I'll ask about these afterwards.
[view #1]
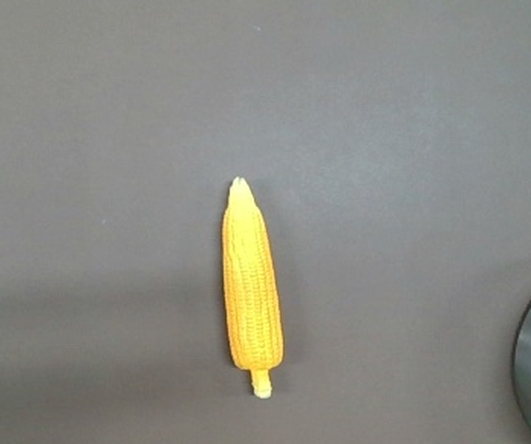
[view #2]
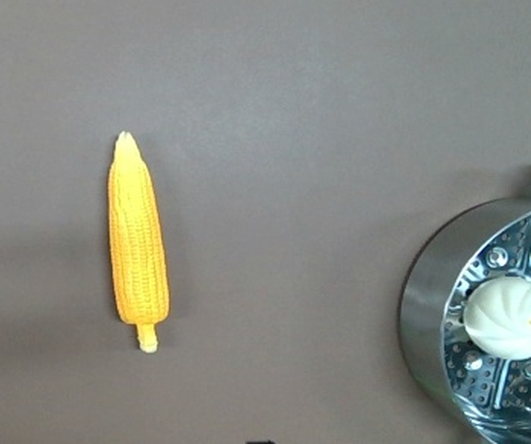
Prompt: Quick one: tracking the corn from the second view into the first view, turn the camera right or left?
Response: right

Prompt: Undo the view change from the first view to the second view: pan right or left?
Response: left

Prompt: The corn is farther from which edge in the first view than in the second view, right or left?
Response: left

